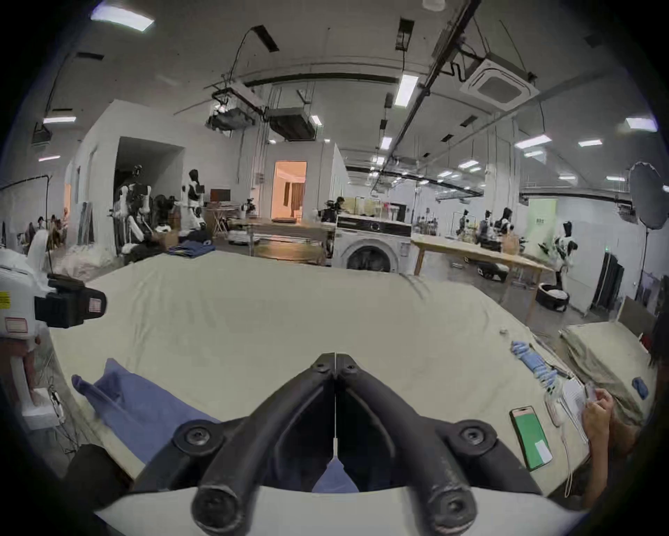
I want to know how far point (455,121) is from the camera.
Answer:
5.31 m
Guess how far point (446,242) is from the lens.
Answer:
1.57 m
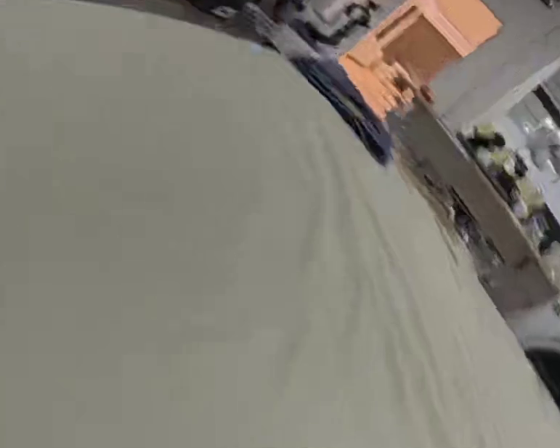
I want to know how far point (444,25) is from the camera.
Answer:
5.60 m
Guess how far point (177,231) is from the lens.
Answer:
0.25 m
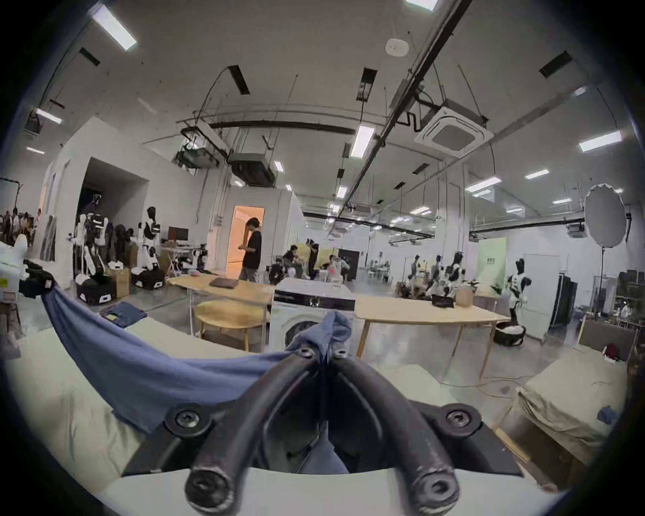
I want to know how far point (450,215) is from the camera.
Answer:
5.40 m
Guess how far point (467,345) is from the lens.
Answer:
2.30 m
